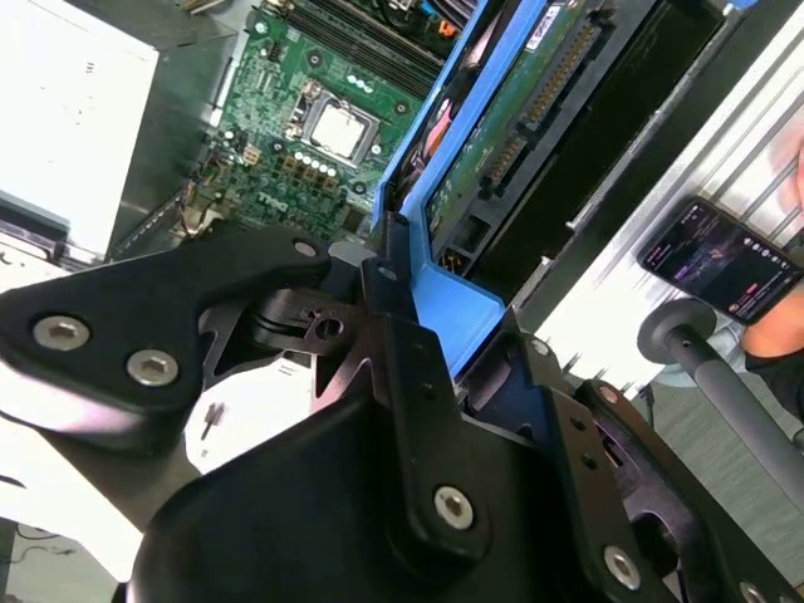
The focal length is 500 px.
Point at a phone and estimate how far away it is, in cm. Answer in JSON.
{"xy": [701, 251], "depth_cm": 46.8}
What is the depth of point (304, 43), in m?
0.369
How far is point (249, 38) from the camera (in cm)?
36.8
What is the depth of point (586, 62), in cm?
11.1
